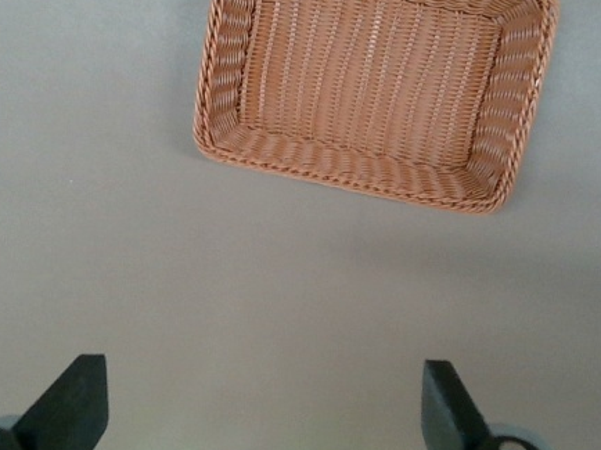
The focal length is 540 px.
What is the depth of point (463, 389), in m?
0.130
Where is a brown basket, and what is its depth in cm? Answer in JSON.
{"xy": [370, 68], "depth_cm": 60.7}
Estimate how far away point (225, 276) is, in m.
0.666
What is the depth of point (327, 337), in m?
0.678
